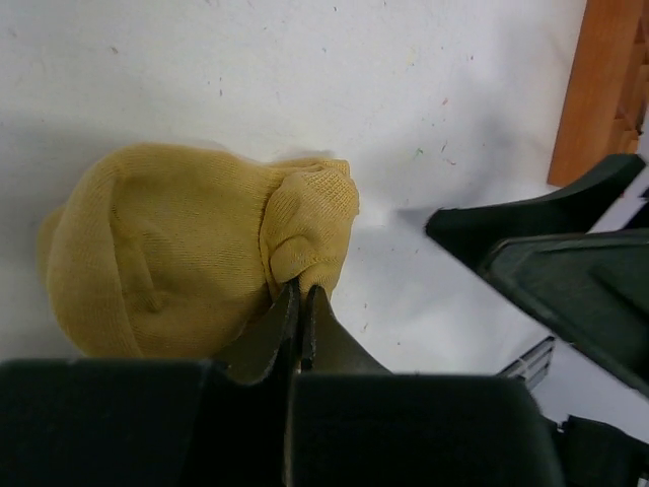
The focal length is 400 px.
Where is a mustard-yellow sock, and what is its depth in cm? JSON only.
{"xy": [174, 242], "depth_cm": 11.8}
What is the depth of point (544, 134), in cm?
40.0
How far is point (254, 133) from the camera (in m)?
0.146
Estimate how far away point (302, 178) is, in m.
0.138
